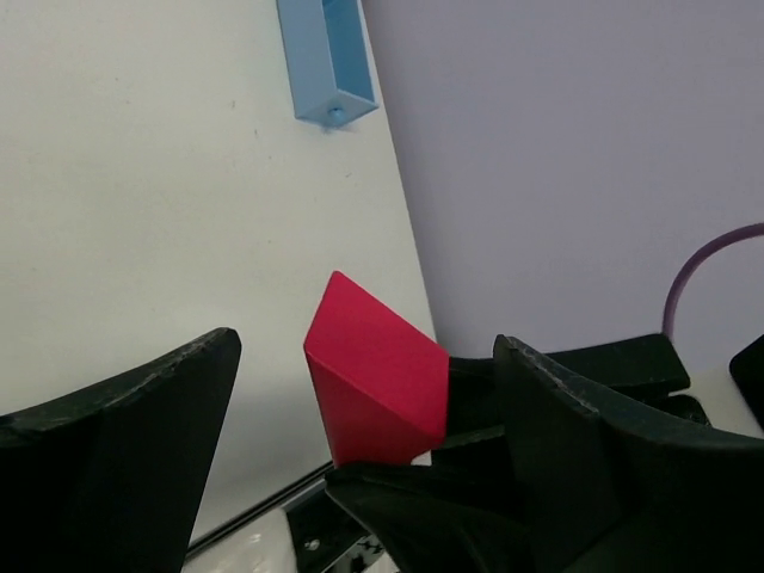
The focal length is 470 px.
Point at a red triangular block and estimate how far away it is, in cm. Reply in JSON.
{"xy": [377, 373], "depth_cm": 10.9}
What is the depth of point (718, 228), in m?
0.529
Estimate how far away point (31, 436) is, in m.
0.066
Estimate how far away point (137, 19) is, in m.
0.430
